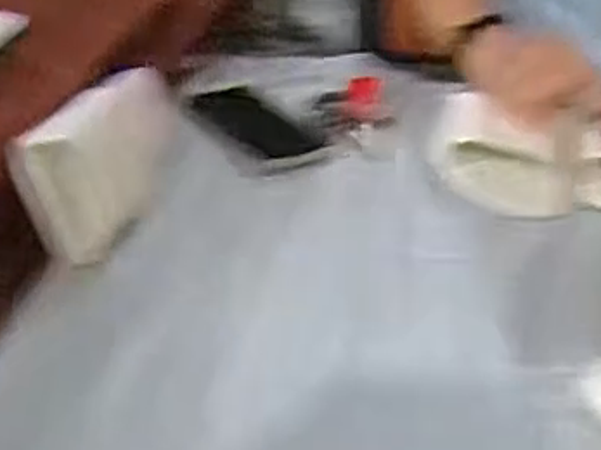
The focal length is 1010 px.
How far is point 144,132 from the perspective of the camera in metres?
0.77

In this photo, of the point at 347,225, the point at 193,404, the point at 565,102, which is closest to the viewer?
the point at 193,404

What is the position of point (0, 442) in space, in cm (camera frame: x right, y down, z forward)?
(-16.8, 12.2, 56.2)

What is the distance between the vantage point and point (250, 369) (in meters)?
0.64

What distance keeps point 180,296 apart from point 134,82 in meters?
0.19

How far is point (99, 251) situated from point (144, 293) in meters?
0.04

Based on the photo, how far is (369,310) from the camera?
2.321ft

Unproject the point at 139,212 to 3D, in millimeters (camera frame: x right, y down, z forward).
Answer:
(-119, -10, 744)

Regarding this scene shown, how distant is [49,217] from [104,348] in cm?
9.5

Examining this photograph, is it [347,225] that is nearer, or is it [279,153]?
[347,225]

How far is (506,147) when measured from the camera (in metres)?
0.86

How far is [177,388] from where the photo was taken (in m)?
0.62

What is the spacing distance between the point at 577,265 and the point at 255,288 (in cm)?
24.2

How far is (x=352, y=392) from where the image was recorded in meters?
0.63

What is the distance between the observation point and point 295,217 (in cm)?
78.0

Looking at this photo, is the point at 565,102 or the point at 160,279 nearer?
the point at 160,279

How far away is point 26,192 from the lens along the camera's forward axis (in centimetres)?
64.9

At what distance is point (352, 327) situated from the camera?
67.7 cm

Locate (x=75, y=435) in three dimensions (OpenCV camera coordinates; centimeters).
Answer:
(-13.0, 12.2, 58.0)

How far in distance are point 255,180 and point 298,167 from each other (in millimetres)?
51

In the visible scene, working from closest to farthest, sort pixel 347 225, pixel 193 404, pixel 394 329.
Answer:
pixel 193 404 < pixel 394 329 < pixel 347 225

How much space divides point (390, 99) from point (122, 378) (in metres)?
0.46

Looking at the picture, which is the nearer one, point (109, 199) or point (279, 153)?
point (109, 199)
